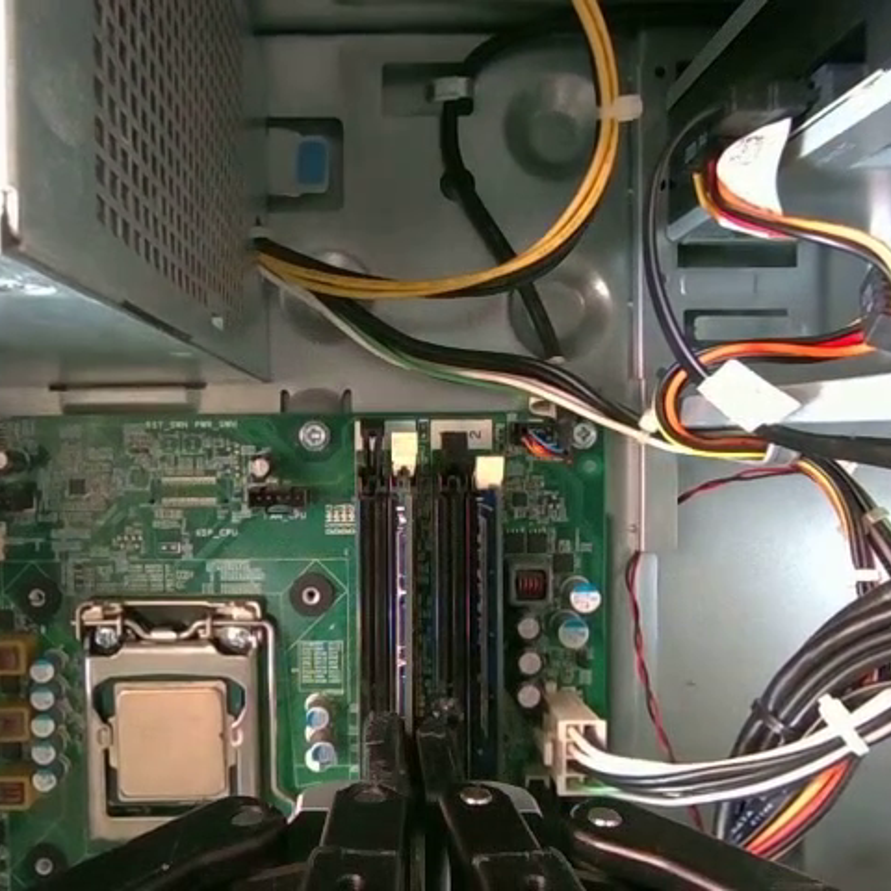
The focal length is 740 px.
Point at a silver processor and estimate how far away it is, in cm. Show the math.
Pixel: (171, 741)
Edge pixels: (169, 682), (169, 802)
Apparent span = 802 - 682 = 120 px
Real span: about 3.3 cm
Distance = focal length * real span / apparent span = 740 * 3.3 / 120 = 20.4 cm
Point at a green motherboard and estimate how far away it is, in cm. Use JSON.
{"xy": [171, 490], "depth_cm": 20.0}
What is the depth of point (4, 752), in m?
0.199
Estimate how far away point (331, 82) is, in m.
0.206
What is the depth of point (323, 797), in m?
0.110
